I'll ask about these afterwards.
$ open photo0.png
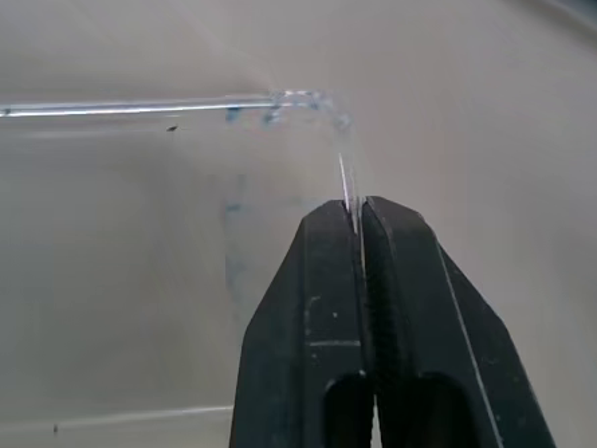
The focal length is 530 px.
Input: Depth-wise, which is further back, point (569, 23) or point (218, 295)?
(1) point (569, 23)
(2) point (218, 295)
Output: (1) point (569, 23)
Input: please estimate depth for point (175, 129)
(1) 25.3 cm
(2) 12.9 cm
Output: (2) 12.9 cm
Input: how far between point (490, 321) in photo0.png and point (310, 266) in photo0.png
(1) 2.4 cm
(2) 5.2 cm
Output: (1) 2.4 cm
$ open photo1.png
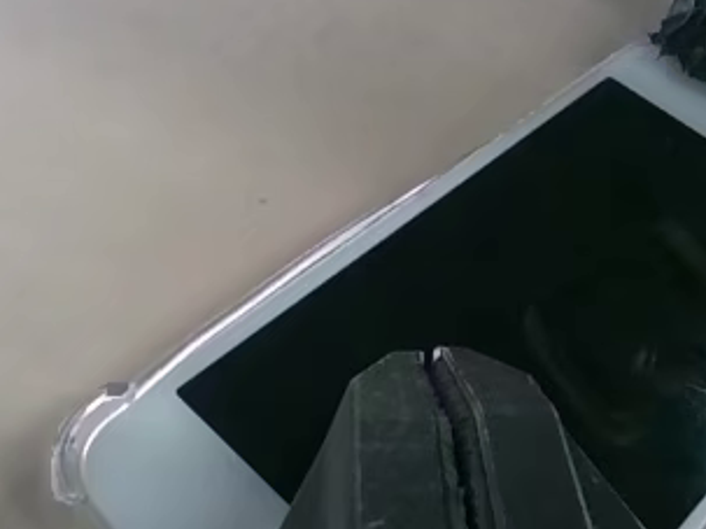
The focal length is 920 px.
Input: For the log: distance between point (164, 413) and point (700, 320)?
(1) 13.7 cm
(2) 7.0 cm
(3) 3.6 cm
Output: (2) 7.0 cm
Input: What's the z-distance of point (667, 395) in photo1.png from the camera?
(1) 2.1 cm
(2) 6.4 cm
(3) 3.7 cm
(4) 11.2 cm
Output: (4) 11.2 cm
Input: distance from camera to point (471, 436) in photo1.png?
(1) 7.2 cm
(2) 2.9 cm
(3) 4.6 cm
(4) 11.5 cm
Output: (1) 7.2 cm
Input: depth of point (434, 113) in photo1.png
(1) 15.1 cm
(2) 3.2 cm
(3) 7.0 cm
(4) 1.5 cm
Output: (1) 15.1 cm
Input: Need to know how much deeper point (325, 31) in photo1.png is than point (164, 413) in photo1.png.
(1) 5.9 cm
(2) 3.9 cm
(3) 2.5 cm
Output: (1) 5.9 cm
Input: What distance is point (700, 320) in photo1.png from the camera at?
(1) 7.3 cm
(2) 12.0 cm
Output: (2) 12.0 cm
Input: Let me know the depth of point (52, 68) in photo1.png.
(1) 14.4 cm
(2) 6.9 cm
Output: (1) 14.4 cm
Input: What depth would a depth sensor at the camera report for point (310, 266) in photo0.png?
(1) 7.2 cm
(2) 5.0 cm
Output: (1) 7.2 cm
